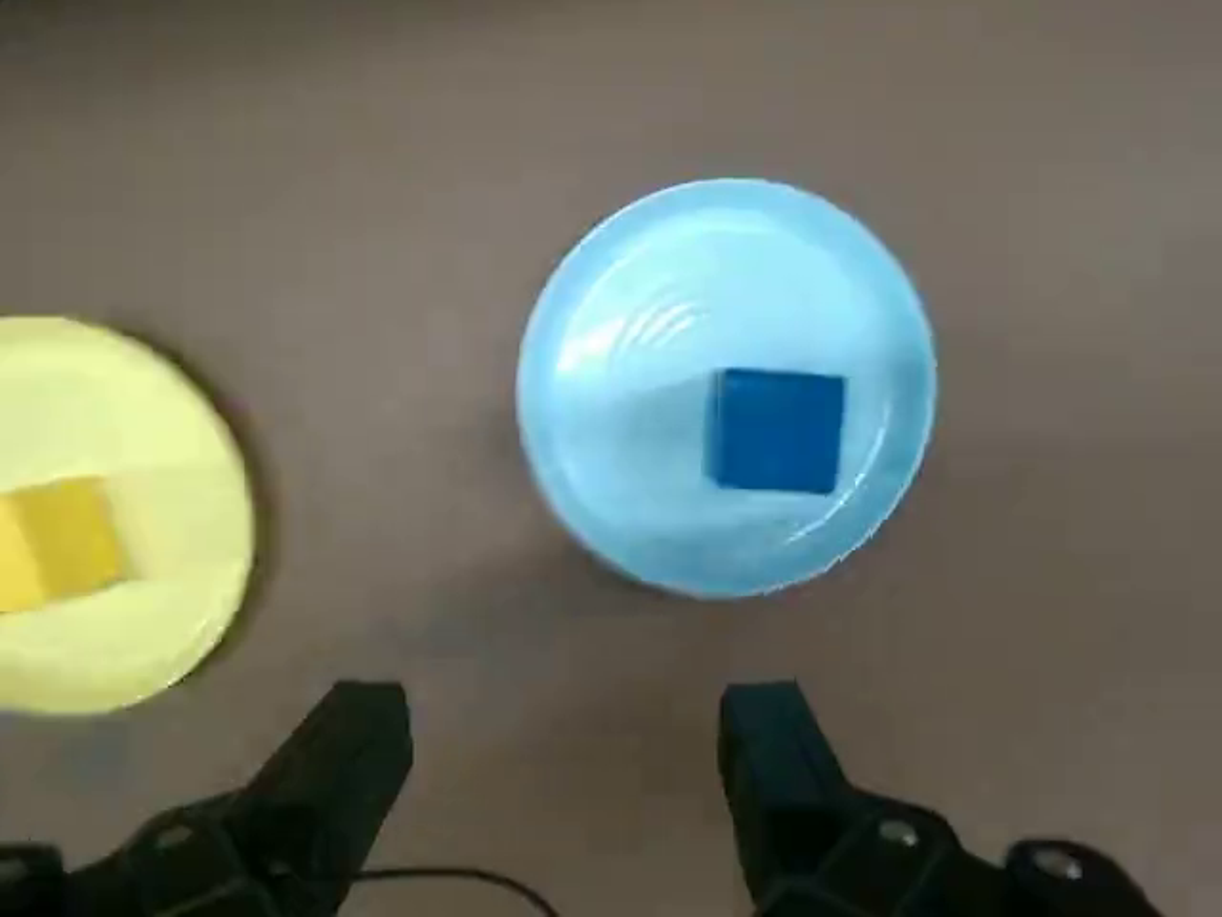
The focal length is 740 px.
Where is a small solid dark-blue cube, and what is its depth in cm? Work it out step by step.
Pixel: (774, 421)
Opposite edges: (710, 426), (841, 435)
Size in the image = sqrt((841 - 710)**2 + (435 - 426)**2) = 131 px
Real size ~ 5.3 cm
Depth = focal length * real size / size in the image = 740 * 5.3 / 131 = 29.9 cm
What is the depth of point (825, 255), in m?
0.335
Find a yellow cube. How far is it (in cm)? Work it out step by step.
Pixel: (62, 553)
Opposite edges: (38, 485), (66, 596)
Size in the image = sqrt((66 - 38)**2 + (596 - 485)**2) = 114 px
Real size ~ 5.0 cm
Depth = focal length * real size / size in the image = 740 * 5.0 / 114 = 32.5 cm
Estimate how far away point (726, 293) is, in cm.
33.9
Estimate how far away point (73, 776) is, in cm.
36.8
